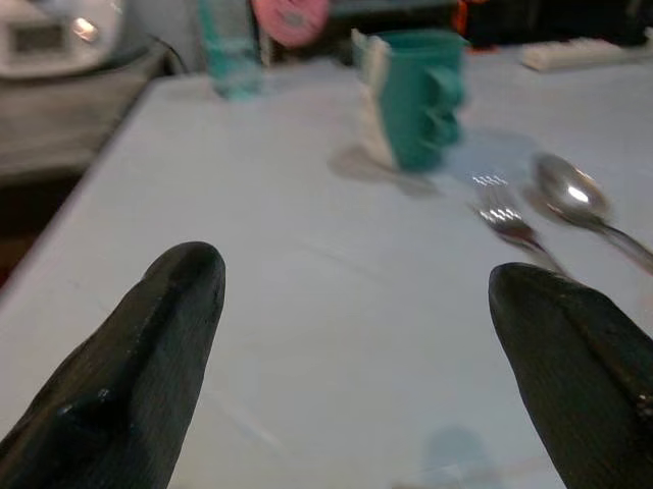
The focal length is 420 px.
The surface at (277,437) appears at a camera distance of 0.169m.
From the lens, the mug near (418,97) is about 0.286m away.
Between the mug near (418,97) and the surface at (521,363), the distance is 0.237m.
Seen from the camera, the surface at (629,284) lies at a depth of 0.226m.
